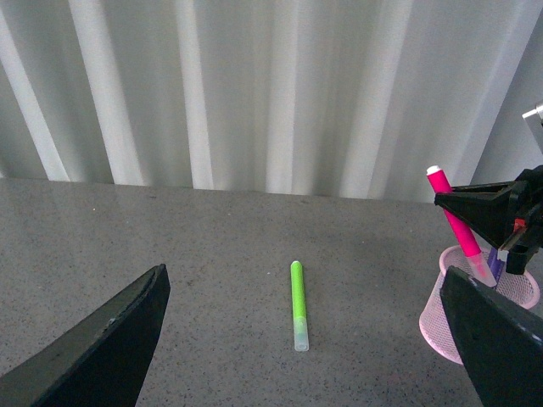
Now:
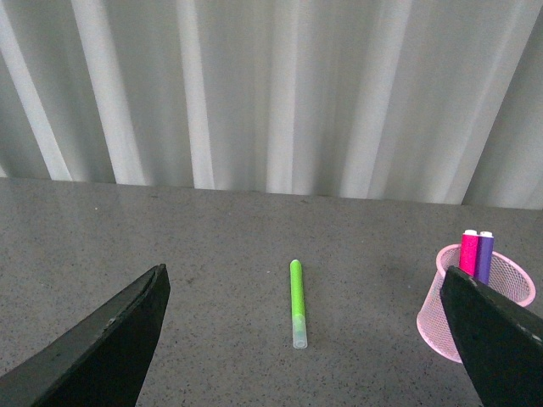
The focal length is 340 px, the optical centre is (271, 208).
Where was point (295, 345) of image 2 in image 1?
[297, 348]
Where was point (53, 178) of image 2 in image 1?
[50, 179]
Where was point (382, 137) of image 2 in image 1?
[382, 137]
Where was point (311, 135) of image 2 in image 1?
[311, 134]
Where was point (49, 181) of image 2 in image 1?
[46, 182]
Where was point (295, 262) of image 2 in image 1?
[296, 263]
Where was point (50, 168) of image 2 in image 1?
[47, 168]
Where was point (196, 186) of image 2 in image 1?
[195, 187]
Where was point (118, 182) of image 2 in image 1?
[116, 183]
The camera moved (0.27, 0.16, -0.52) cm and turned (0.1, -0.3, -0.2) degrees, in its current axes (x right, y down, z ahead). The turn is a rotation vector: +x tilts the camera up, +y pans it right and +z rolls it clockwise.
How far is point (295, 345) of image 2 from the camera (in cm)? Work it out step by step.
Same point in image 1: (297, 348)
Lens distortion: small
Corrected for the turn = (297, 348) rotated by (-0.1, 0.3, 0.2) degrees = (298, 349)
Disparity in y = 349 - 345 = 4 px, too small to triangulate
Estimated depth ≈ 37.2 cm
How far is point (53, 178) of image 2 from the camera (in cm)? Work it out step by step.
Same point in image 1: (50, 179)
Lens distortion: small
Corrected for the turn = (50, 179) rotated by (-0.1, 0.3, 0.2) degrees = (53, 179)
Disparity in y = 179 - 178 = 1 px, too small to triangulate
Estimated depth ≈ 68.5 cm
